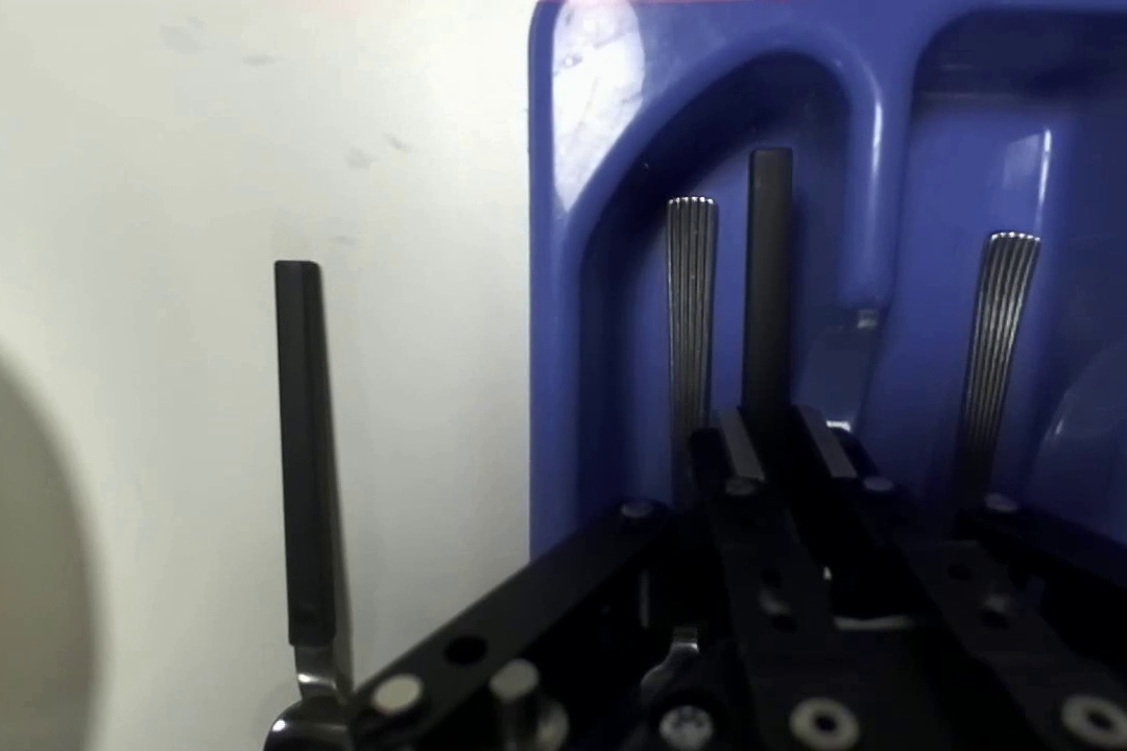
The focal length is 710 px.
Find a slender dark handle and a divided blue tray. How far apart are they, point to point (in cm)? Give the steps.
Slender dark handle: pixel (301, 319), depth ≈ 20.0 cm
Divided blue tray: pixel (1047, 118), depth ≈ 18.4 cm
Offset across the image ≈ 20.6 cm
Depth offset = 20.0 - 18.4 = 1.6 cm
Total distance = sqrt(offset across the image^2 + depth offset^2) = sqrt(20.6^2 + 1.6^2) = 20.7 cm
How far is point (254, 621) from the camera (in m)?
0.222
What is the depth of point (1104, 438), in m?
0.189
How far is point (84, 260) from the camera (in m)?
0.206
